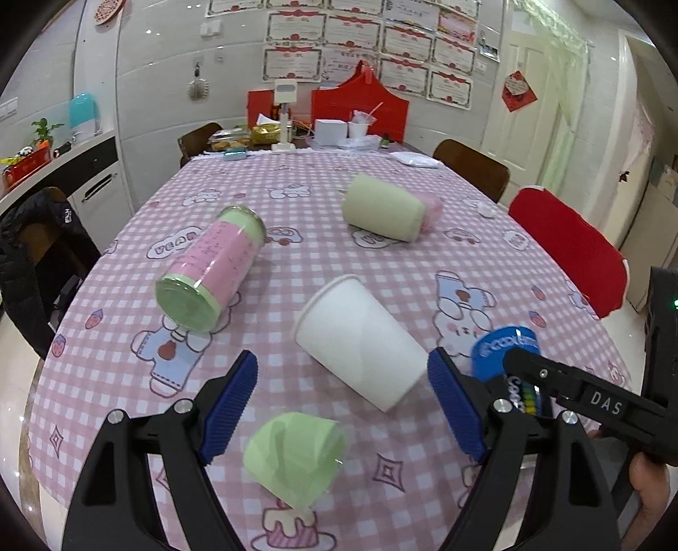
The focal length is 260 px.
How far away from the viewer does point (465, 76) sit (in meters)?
0.943

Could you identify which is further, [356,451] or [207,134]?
[207,134]

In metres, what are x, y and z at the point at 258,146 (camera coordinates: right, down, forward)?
(-0.269, -0.448, 0.741)

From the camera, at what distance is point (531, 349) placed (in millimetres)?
154

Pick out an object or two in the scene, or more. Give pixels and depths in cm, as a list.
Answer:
- translucent green cup (296,457): 10.3 cm
- white paper cup (360,339): 16.5 cm

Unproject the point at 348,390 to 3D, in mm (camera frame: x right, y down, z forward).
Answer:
(6, 84, 192)

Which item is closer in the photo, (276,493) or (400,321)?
(276,493)

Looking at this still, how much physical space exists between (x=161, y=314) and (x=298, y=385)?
16.1 cm

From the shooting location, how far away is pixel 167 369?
180 mm

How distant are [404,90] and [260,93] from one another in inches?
27.21

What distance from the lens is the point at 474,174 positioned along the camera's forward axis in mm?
787

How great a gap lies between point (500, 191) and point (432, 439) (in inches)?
31.71

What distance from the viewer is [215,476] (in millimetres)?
126

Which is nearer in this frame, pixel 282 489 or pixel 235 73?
pixel 282 489

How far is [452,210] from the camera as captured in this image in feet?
1.579

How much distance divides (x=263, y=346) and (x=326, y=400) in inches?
2.84

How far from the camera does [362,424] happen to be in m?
0.172

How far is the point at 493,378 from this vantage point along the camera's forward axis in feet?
0.484
